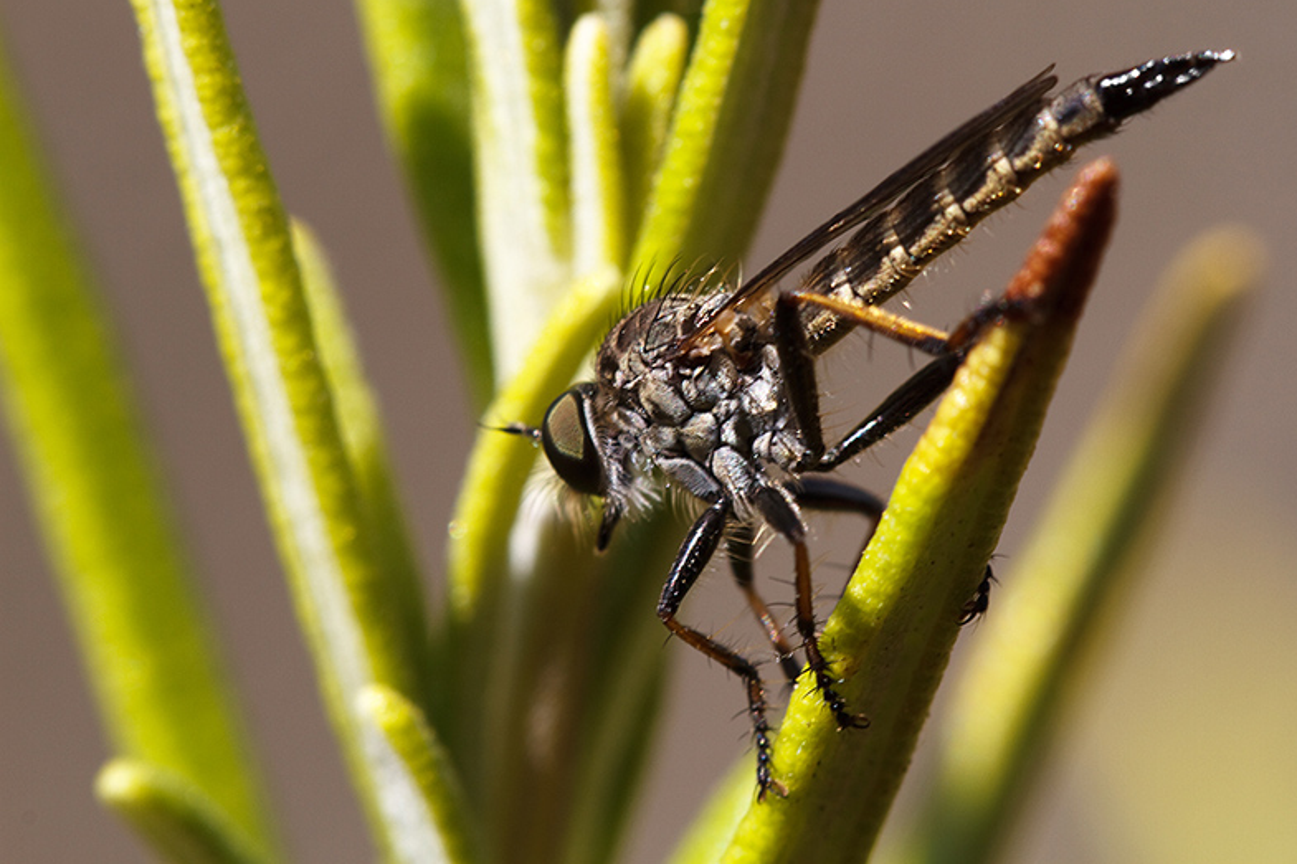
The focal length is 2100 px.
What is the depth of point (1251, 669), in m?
0.05
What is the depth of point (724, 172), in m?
0.03
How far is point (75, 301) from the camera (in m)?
0.04
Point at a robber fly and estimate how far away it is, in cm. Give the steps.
Pixel: (769, 349)
Edge pixels: (603, 547), (1205, 52)
Size in the image = √((1205 − 603)² + (547 − 52)²) = 779 px
Actual size ≈ 1.5 cm
Distance from the camera = focal length × actual size / size in the image = 2100 × 1.5 / 779 = 4.0 cm
